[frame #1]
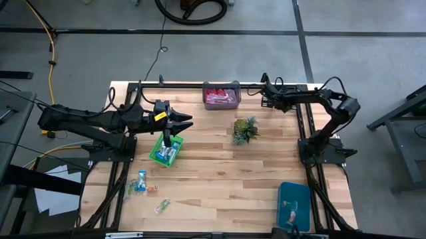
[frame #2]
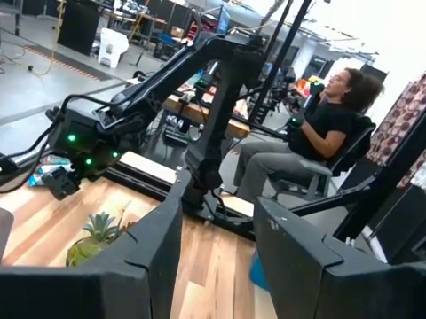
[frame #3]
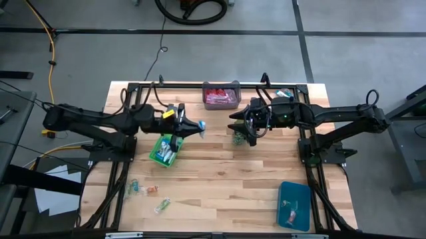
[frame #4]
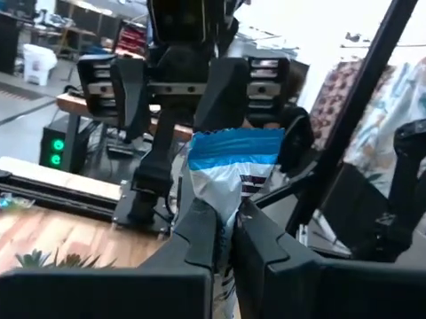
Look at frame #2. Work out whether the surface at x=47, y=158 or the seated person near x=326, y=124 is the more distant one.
The seated person near x=326, y=124, I'd say.
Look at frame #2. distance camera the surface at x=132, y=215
Looks like 24.5 inches.
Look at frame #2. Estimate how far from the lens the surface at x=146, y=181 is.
Somewhere near 29.4 inches.
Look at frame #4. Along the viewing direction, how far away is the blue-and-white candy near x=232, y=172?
About 3.8 inches from the camera.
